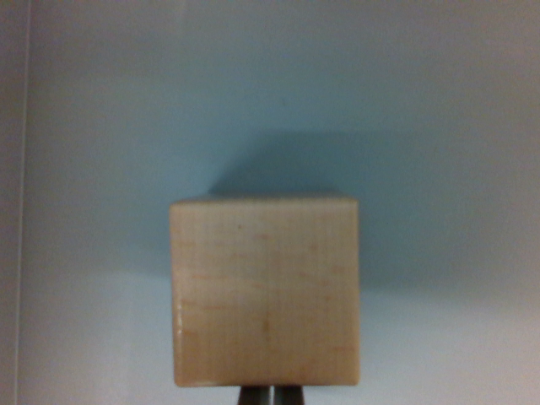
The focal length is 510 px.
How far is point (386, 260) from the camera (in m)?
0.159
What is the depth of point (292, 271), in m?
0.113
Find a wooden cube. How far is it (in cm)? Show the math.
Location: (267, 286)
Edges: (263, 197), (266, 384)
Span in pixels = sqrt((266 - 263)^2 + (384 - 197)^2) = 187 px
Real span ≈ 4.2 cm
Distance from the camera = focal length * real span / span in pixels = 510 * 4.2 / 187 = 11.5 cm
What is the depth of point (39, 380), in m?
0.165
